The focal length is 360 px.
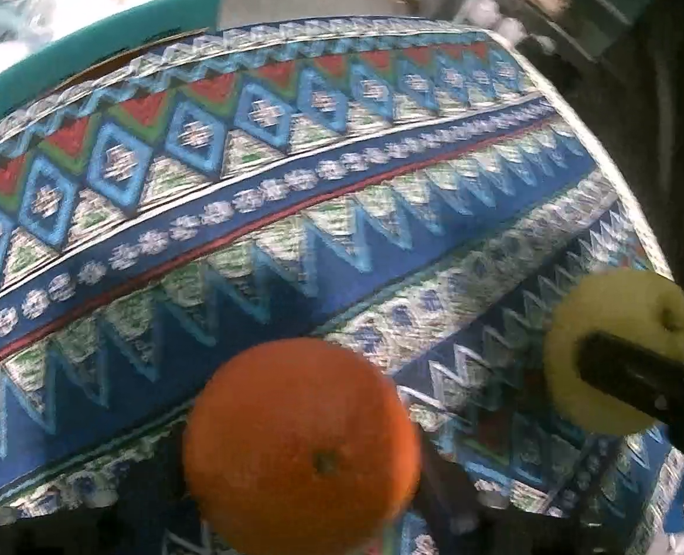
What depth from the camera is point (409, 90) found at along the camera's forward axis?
20.4 centimetres

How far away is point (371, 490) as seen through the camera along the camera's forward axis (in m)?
0.07

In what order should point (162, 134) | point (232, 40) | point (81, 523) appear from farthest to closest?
point (232, 40)
point (162, 134)
point (81, 523)

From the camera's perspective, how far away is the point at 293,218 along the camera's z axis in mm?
152

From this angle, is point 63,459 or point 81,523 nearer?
point 81,523

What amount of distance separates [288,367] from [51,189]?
5.05 inches

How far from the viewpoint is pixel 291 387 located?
80 millimetres

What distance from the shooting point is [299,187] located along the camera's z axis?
0.519 feet

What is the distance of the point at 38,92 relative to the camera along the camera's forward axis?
19.3 centimetres

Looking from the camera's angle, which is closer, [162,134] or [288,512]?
[288,512]

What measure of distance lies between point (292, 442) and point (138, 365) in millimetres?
75

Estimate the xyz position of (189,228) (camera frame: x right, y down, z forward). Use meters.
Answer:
(-0.061, -0.021, 0.135)

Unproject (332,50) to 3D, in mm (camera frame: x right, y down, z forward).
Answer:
(-1, -138, 186)

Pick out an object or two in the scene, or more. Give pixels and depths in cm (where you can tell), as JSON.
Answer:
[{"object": "pear", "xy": [610, 304]}, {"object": "patterned tablecloth", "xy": [181, 218], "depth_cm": 13.5}]

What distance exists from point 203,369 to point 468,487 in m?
0.10

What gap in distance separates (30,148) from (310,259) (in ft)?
0.46

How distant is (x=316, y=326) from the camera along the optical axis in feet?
0.46

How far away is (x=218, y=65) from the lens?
15.4cm
